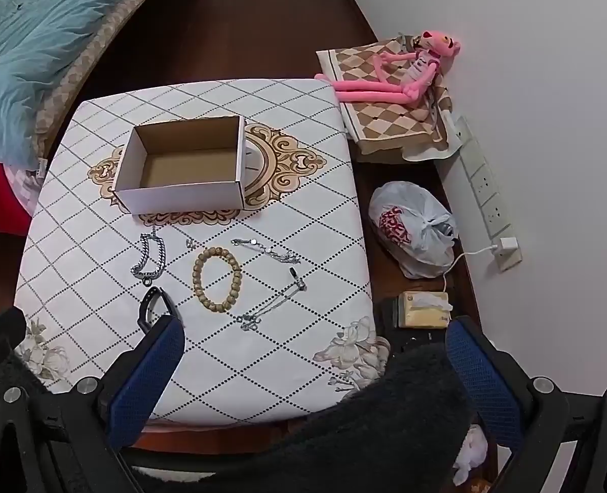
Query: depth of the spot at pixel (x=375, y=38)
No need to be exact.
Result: About 50 inches
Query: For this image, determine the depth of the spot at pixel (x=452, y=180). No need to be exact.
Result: About 33 inches
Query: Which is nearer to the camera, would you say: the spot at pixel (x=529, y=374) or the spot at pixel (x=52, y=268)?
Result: The spot at pixel (x=52, y=268)
